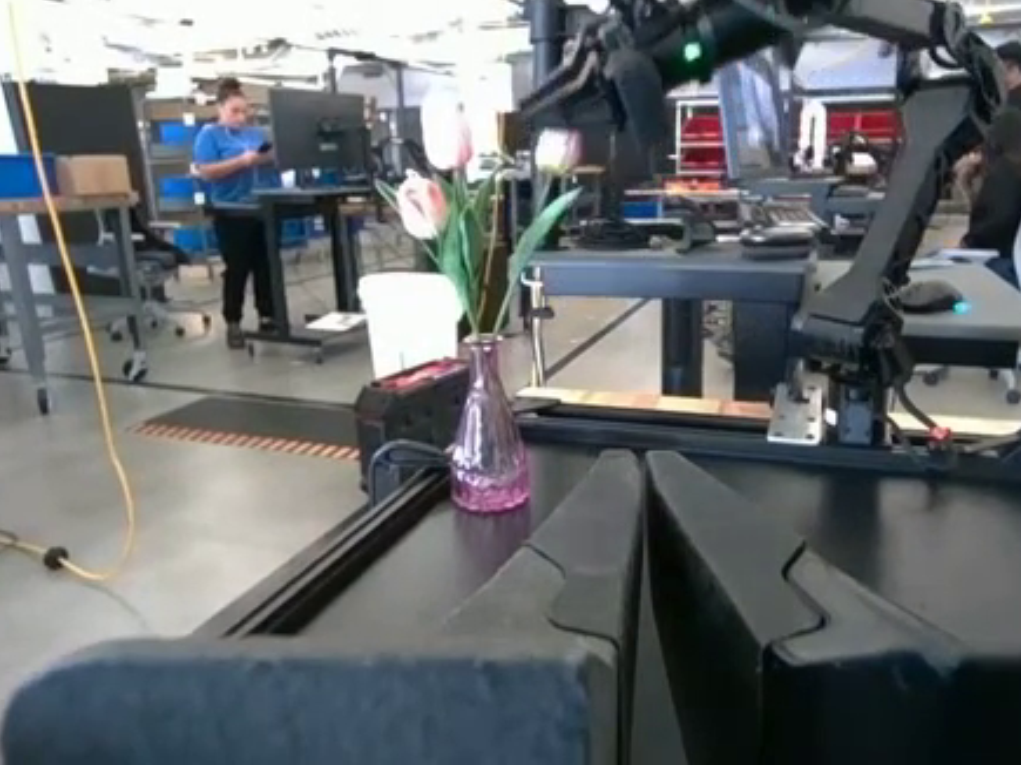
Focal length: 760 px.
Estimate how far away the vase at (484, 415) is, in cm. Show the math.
Actual span ≈ 14.9 cm
Edges: (479, 336), (492, 513)
Span in the image = √((492 - 479)² + (513 - 336)²) = 177 px
Distance from the camera = focal length × actual span / span in the image = 760 × 14.9 / 177 = 64.0 cm
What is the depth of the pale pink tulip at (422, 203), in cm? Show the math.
Actual span ≈ 4.4 cm
Edges: (422, 177), (422, 238)
Span in the image = 238 - 177 = 61 px
Distance from the camera = focal length × actual span / span in the image = 760 × 4.4 / 61 = 54.8 cm
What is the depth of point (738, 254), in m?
1.126
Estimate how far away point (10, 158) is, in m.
3.422
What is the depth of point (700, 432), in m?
0.780
